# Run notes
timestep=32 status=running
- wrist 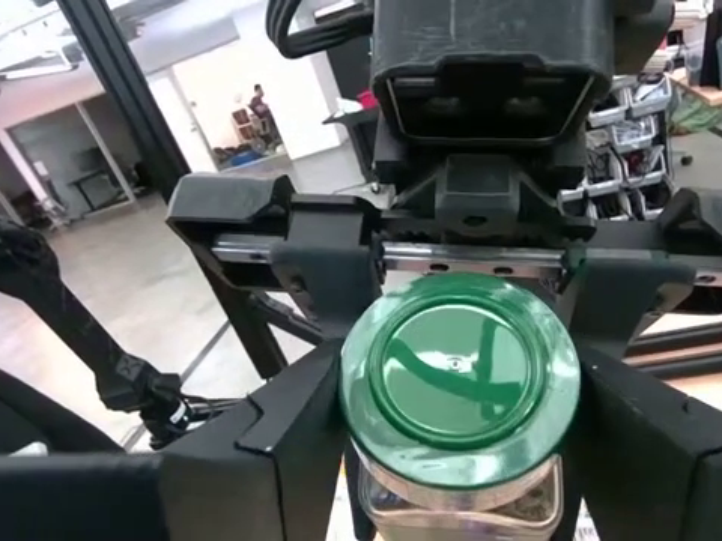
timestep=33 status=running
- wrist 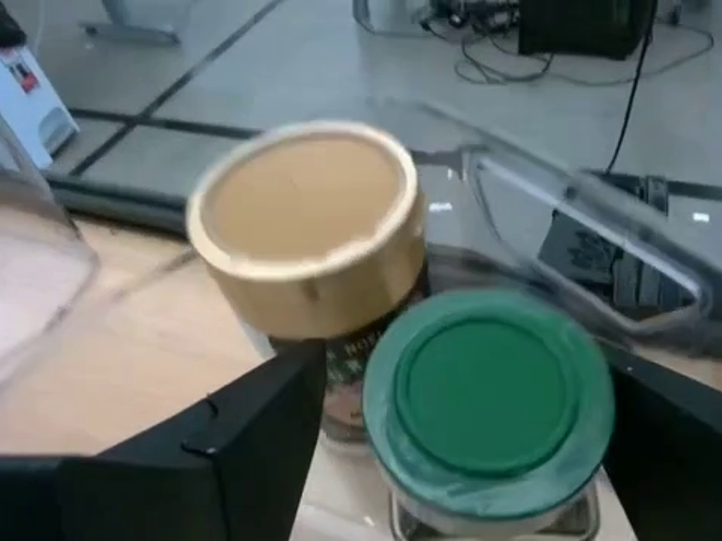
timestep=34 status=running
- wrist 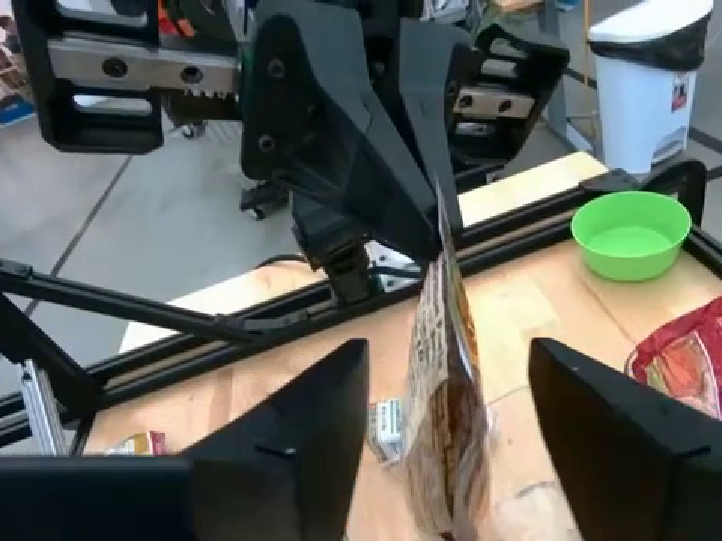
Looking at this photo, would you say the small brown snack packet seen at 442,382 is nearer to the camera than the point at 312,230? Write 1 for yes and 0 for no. 1
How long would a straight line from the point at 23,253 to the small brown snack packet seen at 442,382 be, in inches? 155.1 inches
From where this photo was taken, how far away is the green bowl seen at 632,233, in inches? 21.0 inches
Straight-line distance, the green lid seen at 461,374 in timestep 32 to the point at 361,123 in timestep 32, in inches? 156.9 inches
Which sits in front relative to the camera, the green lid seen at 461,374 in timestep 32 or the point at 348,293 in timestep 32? the green lid seen at 461,374 in timestep 32
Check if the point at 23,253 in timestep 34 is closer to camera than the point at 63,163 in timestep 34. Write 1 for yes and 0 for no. 1
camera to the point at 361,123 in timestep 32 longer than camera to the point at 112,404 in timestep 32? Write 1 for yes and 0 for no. 1
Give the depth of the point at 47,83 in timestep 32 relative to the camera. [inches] 193.5 inches
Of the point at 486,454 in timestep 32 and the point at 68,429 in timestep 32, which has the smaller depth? the point at 486,454 in timestep 32
